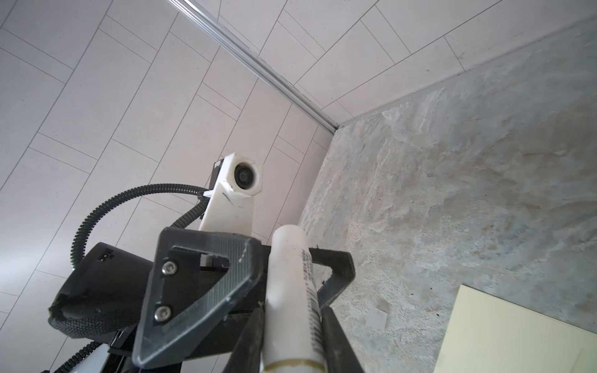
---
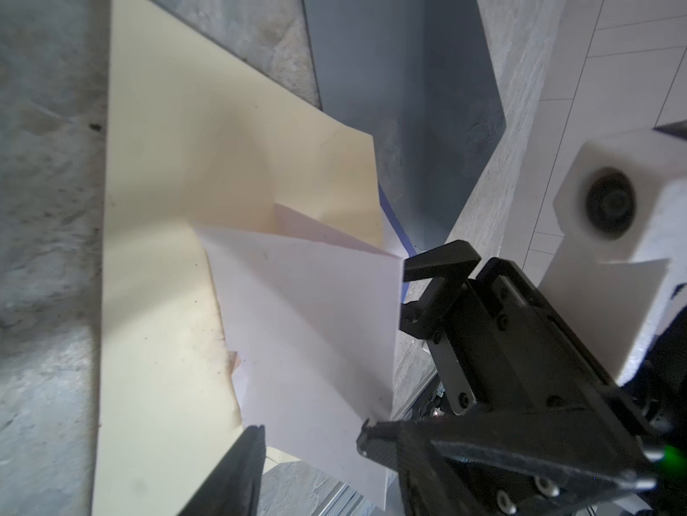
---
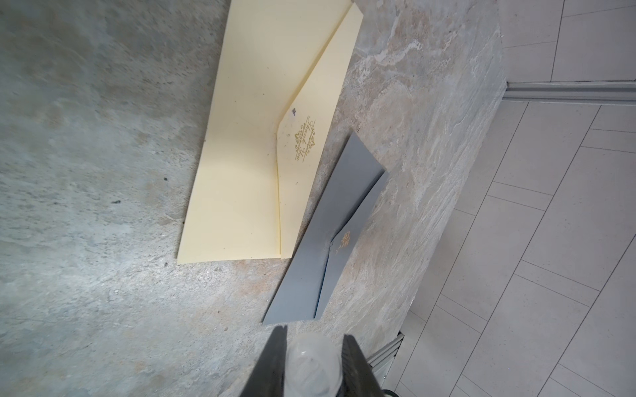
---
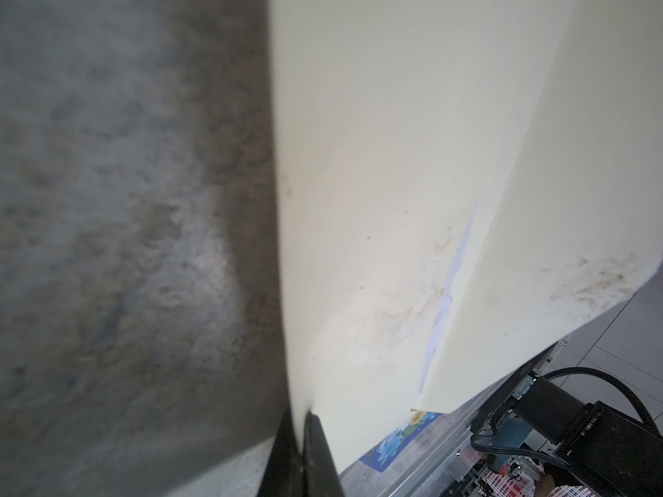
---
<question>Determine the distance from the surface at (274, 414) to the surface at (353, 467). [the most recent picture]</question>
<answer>4 in.</answer>
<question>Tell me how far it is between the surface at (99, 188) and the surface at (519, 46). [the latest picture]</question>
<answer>4 in.</answer>
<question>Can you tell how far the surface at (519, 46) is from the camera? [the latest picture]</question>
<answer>3 in.</answer>
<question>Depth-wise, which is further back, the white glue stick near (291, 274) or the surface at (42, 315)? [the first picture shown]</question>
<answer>The surface at (42, 315).</answer>
